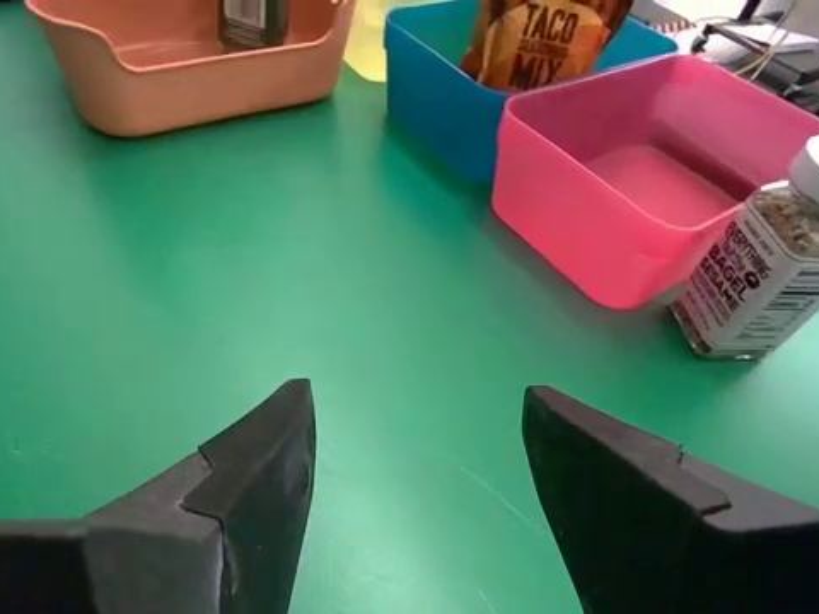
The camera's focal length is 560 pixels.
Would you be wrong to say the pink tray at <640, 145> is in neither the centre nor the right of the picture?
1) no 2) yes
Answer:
2
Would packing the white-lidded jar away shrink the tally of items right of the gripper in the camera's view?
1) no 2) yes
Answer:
2
